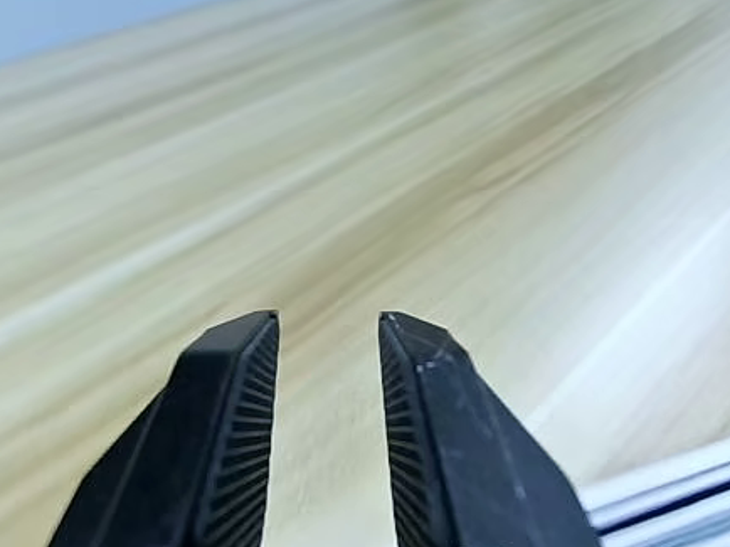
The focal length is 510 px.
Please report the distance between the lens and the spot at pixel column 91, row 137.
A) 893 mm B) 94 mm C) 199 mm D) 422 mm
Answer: D) 422 mm
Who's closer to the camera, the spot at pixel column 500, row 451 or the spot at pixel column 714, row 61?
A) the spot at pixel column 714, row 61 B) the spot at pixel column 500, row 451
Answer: B) the spot at pixel column 500, row 451
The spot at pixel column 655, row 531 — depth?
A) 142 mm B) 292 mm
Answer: A) 142 mm
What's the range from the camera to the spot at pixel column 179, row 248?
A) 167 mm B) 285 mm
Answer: B) 285 mm
